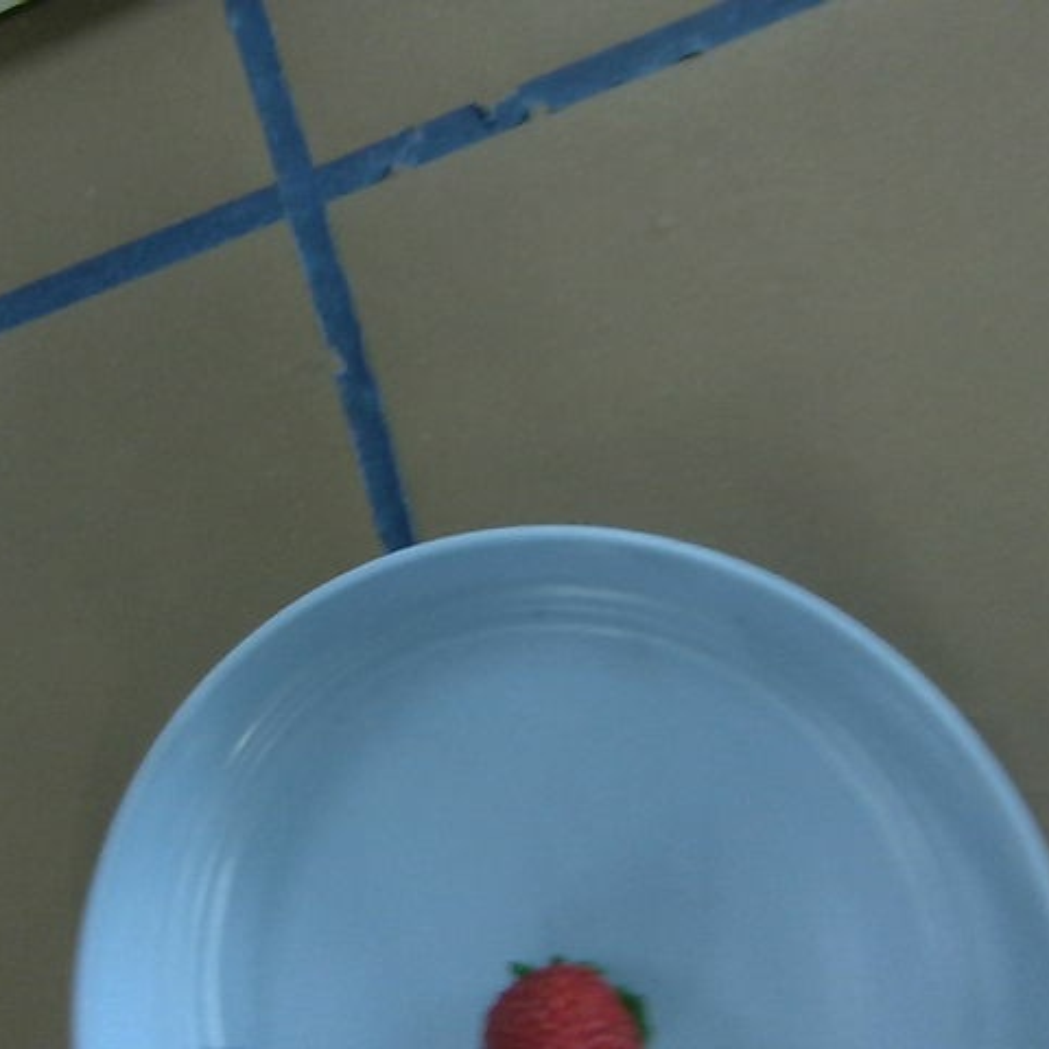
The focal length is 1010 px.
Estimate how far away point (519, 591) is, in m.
0.21
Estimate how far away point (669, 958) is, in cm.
21.0
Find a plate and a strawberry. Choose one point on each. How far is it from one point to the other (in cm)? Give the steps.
Plate: pixel (602, 724), depth ~ 21.7 cm
Strawberry: pixel (562, 1017), depth ~ 20.4 cm
Offset in the image plane ~ 5.7 cm
Depth offset = 21.7 - 20.4 = 1.3 cm
Straight-line distance = sqrt(offset in the image plane**2 + depth offset**2) = sqrt(5.7**2 + 1.3**2) = 5.8 cm
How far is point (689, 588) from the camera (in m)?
0.20
